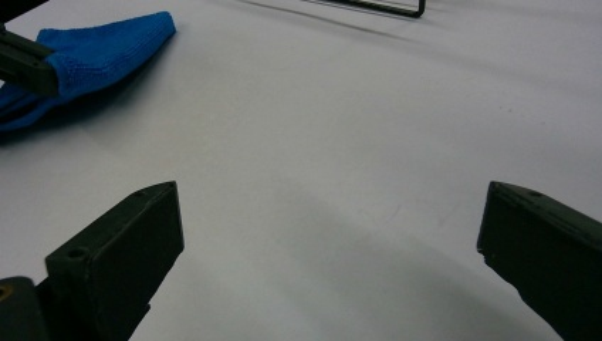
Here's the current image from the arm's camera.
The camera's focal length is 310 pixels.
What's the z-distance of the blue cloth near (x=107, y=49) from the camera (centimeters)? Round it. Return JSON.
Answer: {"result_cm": 26}
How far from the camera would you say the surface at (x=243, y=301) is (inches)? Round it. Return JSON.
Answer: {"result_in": 5}
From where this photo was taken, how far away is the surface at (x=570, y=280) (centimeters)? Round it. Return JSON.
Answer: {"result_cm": 7}
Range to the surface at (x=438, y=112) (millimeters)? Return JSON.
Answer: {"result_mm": 169}
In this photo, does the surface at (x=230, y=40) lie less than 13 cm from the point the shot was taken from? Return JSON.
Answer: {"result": false}
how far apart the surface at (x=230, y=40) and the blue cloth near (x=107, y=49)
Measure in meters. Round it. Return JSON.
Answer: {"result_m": 0.10}
